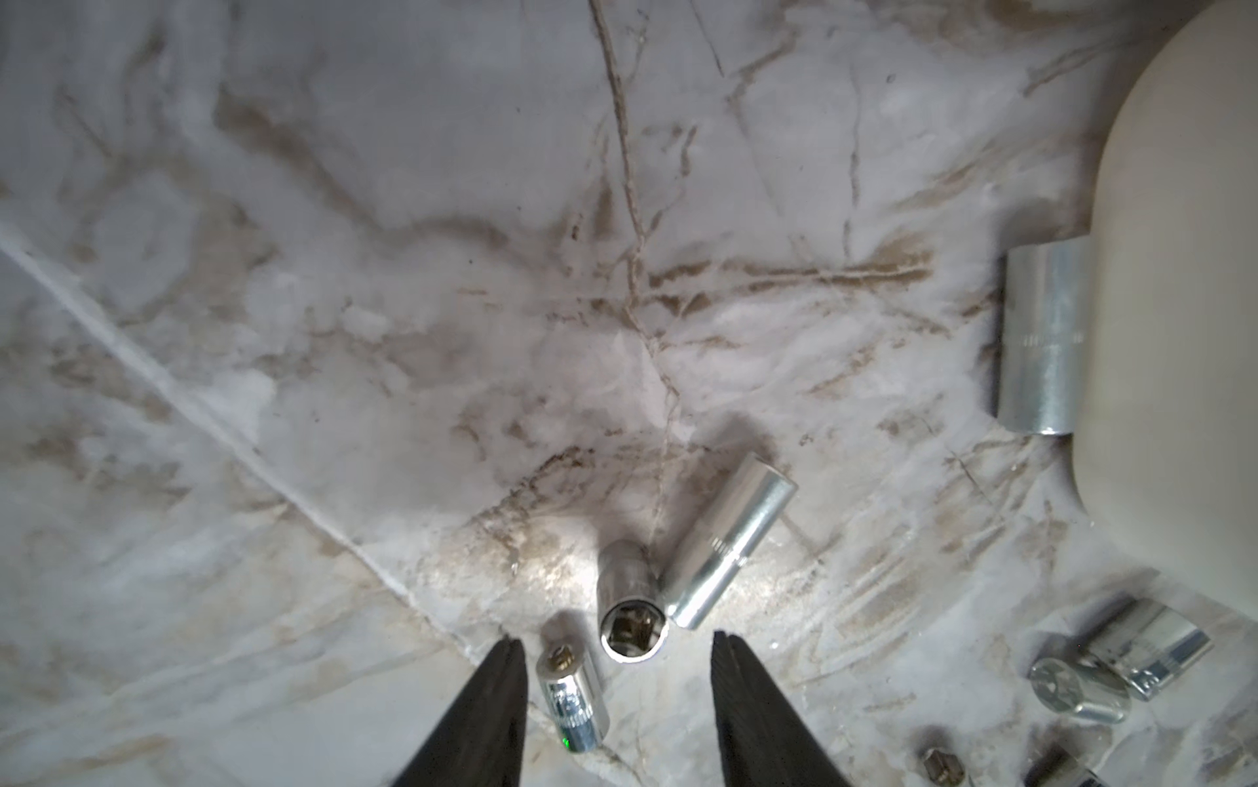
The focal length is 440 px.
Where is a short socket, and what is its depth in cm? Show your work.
Location: (631, 613)
Endpoints: (626, 540), (637, 662)
Apparent size = sqrt((637 - 626)**2 + (662 - 540)**2) = 122 px
True size ~ 3.1 cm
Distance from the camera = focal length * true size / apparent size = 440 * 3.1 / 122 = 11.2 cm
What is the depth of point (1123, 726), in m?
0.160
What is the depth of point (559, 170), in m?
0.110
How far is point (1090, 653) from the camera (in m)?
0.145
